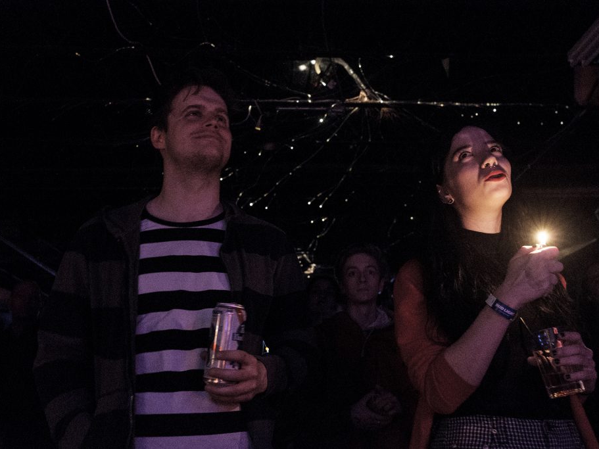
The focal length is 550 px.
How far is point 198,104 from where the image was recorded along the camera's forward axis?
6.95 feet

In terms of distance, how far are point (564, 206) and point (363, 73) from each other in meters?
4.24

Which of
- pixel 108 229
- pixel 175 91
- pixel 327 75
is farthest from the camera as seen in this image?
pixel 327 75

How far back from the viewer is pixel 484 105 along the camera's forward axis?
435cm

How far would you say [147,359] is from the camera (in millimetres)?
1700

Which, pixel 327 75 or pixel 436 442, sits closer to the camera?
pixel 436 442

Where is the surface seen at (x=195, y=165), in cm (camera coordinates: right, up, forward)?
(-38, 22, 202)

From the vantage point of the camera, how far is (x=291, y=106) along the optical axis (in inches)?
167

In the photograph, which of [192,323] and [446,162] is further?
[446,162]

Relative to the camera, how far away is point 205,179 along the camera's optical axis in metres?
2.07

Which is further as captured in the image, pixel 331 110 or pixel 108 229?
pixel 331 110

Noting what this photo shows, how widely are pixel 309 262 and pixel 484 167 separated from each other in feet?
25.9

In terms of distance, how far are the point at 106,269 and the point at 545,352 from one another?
4.51ft

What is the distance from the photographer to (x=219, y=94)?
2.20 meters

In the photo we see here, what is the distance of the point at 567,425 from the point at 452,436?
1.12 feet

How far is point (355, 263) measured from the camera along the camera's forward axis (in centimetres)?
355

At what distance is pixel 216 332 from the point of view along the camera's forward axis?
1504mm

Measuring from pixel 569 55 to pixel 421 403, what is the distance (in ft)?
10.2

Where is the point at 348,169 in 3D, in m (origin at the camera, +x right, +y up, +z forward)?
(0.55, 0.62, 6.13)

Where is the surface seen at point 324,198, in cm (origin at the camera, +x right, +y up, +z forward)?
(33, 34, 712)

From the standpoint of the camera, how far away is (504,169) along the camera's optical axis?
1.93 metres

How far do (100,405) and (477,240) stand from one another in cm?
136

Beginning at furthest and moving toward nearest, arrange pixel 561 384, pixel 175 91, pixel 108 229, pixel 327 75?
pixel 327 75 > pixel 175 91 > pixel 108 229 > pixel 561 384
